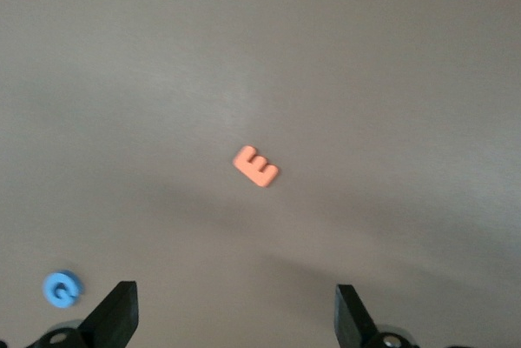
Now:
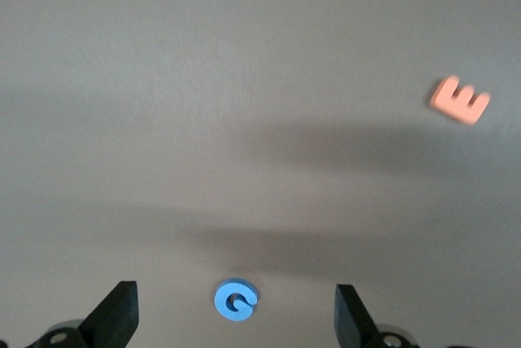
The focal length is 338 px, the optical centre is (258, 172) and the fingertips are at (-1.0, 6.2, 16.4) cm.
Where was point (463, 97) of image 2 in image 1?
[256, 164]
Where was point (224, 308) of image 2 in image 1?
[50, 295]
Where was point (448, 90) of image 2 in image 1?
[245, 156]
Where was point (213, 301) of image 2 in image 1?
[41, 288]
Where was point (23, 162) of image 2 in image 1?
out of view
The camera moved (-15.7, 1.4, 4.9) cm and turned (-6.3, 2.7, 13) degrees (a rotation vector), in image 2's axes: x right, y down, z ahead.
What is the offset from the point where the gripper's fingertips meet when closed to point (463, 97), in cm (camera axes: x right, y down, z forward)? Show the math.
Same point in image 1: (256, 164)
Lens distortion: small
Corrected for the turn = (256, 164) rotated by (6.3, -2.7, -13) degrees = (234, 129)
Shift in x = 234 - 463 = -229 px
Pixels from centre = 234 - 258 = -24 px
Depth = (focal length * move right - pixels from centre * move ahead) / shift = (338 * (-15.7) - (-24) * 4.9) / (-229) = (-5306.6 - (-117.6)) / (-229) = -5189 / (-229) = 22.7 cm
Right of the camera ≈ 14.0 cm
Down from the camera ≈ -5.1 cm
Offset = (right, down, depth) - fingertips = (14.0, -5.1, 22.7) - (-1.0, 6.2, 16.4) = (15.0, -11.3, 6.3) cm
Between the fingers? no
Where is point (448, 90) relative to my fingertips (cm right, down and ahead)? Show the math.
Same point in image 1: (245, 156)
Lens distortion: small
Corrected for the turn = (245, 156) rotated by (6.3, -2.7, -13) degrees = (221, 124)
Shift in x = 221 - 448 = -227 px
Pixels from centre = 221 - 258 = -37 px
Depth = (focal length * move right - pixels from centre * move ahead) / shift = (338 * (-15.7) - (-37) * 4.9) / (-227) = (-5306.6 - (-181.3)) / (-227) = -5125.3 / (-227) = 22.6 cm
Right of the camera ≈ 12.9 cm
Down from the camera ≈ -5.5 cm
Offset = (right, down, depth) - fingertips = (12.9, -5.5, 22.6) - (-1.0, 6.2, 16.4) = (13.9, -11.7, 6.2) cm
Between the fingers? no
